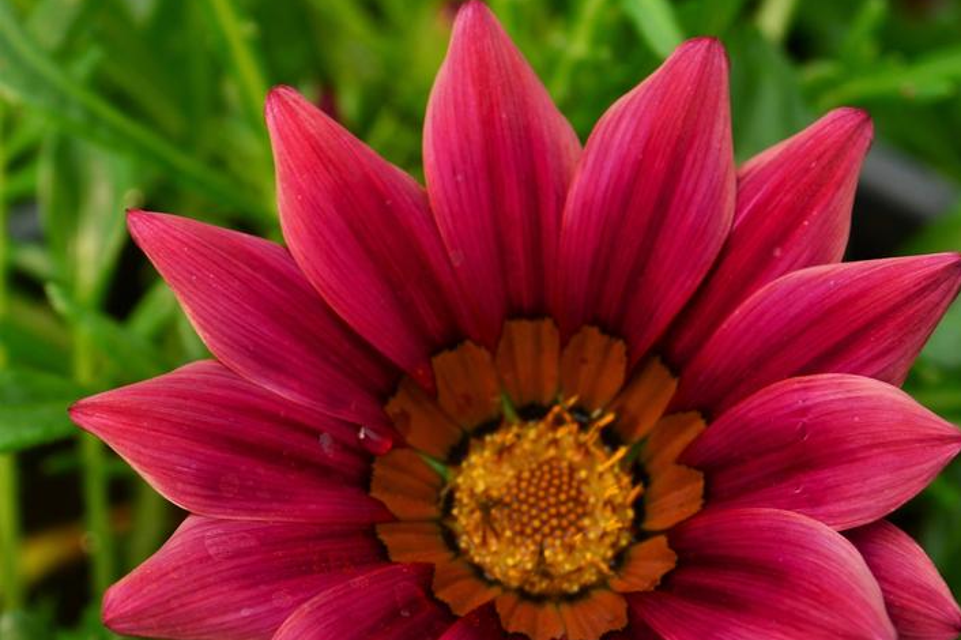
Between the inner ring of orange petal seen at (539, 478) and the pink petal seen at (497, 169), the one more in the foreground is the pink petal.
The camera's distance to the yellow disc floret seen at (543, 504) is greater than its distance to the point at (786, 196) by 31mm.
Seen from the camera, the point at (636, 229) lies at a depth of 177mm.
